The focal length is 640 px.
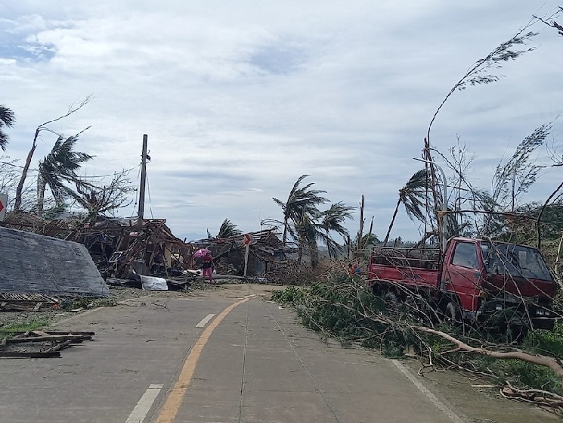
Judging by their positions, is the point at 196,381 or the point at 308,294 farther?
the point at 308,294

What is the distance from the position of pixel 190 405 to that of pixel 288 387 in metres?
1.59

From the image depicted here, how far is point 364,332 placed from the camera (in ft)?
39.9

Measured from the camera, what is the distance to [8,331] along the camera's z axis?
1141cm

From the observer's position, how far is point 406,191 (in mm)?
21265

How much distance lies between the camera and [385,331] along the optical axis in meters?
11.1

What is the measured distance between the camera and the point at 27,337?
32.8 ft

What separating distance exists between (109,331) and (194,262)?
2481cm

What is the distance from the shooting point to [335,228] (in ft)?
130

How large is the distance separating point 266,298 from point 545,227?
1303 centimetres

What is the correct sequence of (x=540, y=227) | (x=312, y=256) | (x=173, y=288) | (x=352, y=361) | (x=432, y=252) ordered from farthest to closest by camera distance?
(x=312, y=256)
(x=173, y=288)
(x=432, y=252)
(x=540, y=227)
(x=352, y=361)

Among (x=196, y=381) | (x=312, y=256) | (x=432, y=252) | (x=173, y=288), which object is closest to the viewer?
(x=196, y=381)

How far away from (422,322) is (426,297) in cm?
153

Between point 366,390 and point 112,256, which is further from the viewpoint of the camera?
point 112,256

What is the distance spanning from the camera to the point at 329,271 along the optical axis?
59.8 feet

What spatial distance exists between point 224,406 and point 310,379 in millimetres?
1950

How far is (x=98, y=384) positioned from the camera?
741cm

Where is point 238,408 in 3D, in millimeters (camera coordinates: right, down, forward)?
(-446, 2029, 6616)

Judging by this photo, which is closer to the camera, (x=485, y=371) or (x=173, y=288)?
(x=485, y=371)

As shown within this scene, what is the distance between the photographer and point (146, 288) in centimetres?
2568

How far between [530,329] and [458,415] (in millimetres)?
4604

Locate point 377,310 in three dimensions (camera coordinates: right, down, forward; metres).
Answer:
(1.80, 1.86, 12.15)

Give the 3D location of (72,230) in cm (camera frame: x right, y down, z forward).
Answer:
(-821, 75, 2496)
